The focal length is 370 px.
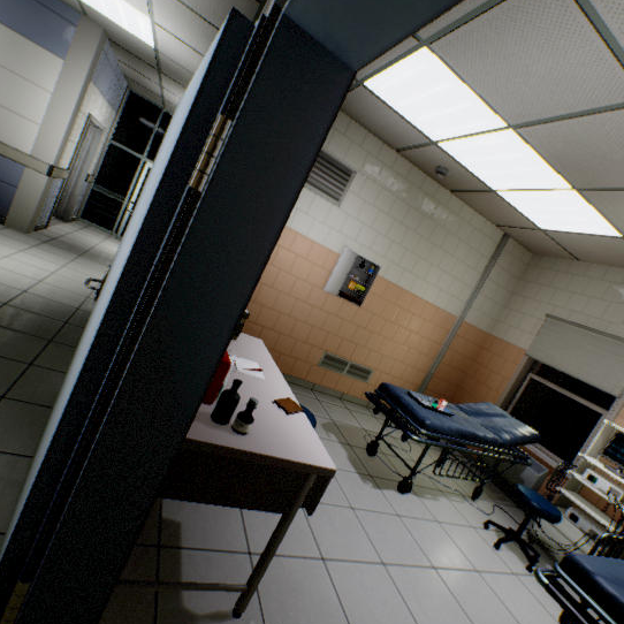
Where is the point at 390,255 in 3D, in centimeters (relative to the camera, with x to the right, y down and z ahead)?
(108, -77, 501)

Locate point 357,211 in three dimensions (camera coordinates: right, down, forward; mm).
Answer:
(584, -1272, 4673)

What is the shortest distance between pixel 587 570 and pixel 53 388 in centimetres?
346

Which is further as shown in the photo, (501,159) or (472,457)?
(472,457)

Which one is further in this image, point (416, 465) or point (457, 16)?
point (416, 465)

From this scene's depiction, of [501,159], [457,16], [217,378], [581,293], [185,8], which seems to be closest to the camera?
[217,378]

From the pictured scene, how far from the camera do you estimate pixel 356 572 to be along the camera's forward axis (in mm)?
2284

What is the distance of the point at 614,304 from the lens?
15.0ft

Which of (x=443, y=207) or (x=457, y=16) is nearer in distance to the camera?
(x=457, y=16)

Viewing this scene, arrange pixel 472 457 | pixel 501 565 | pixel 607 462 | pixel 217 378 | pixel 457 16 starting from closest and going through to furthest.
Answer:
pixel 217 378 → pixel 457 16 → pixel 501 565 → pixel 607 462 → pixel 472 457

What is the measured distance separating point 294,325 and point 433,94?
115 inches

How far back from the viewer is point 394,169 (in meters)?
4.68

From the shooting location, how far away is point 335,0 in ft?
2.29

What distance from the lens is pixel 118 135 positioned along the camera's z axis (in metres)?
8.77

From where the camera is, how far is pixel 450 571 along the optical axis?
8.95 ft

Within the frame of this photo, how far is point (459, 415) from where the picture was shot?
13.4ft

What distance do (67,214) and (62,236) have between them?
1.60m

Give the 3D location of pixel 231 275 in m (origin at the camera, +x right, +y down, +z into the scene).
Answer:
(-0.20, -0.09, 0.94)

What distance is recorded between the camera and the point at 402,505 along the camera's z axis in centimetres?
331

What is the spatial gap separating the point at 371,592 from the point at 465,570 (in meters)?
1.11

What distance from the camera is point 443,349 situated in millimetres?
5748

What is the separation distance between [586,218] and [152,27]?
5522 millimetres

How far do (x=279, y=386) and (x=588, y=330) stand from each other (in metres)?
4.43
